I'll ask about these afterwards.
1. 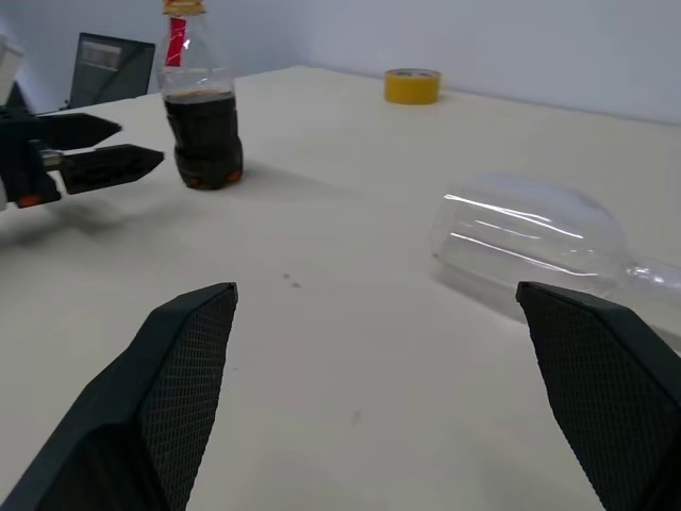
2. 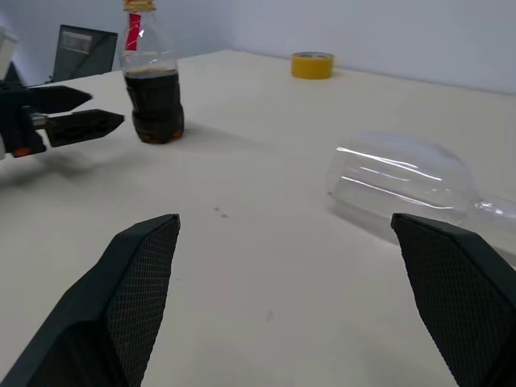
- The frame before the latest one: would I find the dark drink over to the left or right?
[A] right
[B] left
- B
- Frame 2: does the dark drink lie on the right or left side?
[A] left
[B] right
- A
